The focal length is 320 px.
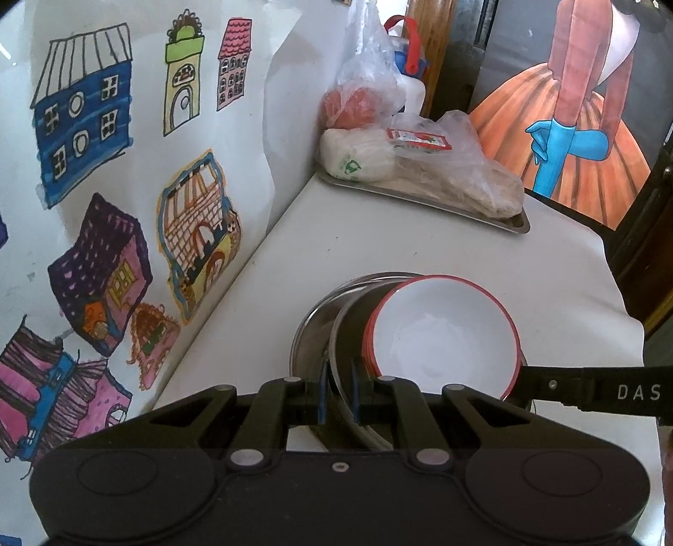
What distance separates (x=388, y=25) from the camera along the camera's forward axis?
38.2cm

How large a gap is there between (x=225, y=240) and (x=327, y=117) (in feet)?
0.813

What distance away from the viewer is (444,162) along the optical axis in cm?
36.2

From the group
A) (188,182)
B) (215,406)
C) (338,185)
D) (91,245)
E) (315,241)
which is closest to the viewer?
(215,406)

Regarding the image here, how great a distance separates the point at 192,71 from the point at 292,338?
19.2cm

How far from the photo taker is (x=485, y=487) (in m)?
0.044

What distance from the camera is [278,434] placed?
68 mm

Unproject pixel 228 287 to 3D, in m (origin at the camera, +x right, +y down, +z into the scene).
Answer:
(-0.089, 0.011, 0.251)

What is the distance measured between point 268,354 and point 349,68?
366 mm

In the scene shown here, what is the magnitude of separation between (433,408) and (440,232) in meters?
0.300

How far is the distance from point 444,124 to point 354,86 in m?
0.142

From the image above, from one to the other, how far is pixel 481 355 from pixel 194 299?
18.4 cm

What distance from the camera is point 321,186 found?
1.274ft

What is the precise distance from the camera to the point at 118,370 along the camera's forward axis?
0.134 metres

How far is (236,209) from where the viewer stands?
0.230 meters

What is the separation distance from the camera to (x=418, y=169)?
1.212 feet

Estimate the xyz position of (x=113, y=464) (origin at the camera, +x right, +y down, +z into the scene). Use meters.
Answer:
(-0.048, 0.040, 0.045)

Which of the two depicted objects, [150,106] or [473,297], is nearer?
[150,106]

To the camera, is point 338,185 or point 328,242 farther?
point 338,185

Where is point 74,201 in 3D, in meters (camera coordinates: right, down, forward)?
(-0.101, -0.029, 0.088)

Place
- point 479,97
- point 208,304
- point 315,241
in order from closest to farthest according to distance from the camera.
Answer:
point 208,304 → point 315,241 → point 479,97

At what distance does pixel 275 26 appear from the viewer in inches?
6.79

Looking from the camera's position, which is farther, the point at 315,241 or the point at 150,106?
the point at 315,241
